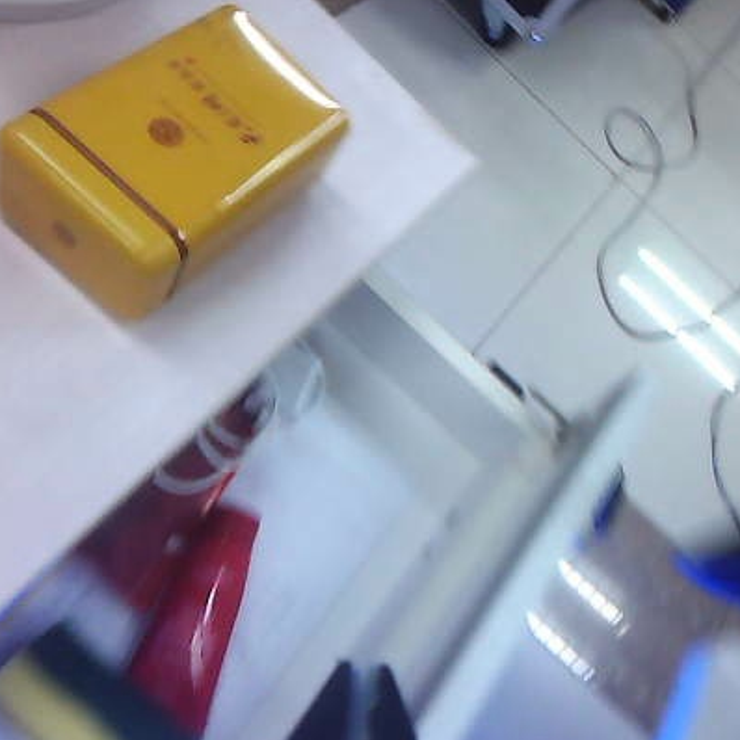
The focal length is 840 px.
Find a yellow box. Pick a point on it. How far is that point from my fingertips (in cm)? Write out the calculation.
Where the fingertips would meet: pixel (363, 679), depth ≈ 9.5 cm
Yellow box: pixel (138, 171), depth ≈ 34.0 cm
Ahead = object depth − fingertip depth = 34.0 − 9.5 = 24.5 cm
Right of the fingertips ≈ -11.4 cm
Down from the fingertips ≈ -10.6 cm
Total distance = √(ahead² + right² + down²) = √(24.5² + (-11.4)² + (-10.6)²) = 29.0 cm
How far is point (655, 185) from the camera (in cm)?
177.9
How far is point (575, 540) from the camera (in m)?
0.474
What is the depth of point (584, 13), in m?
1.917
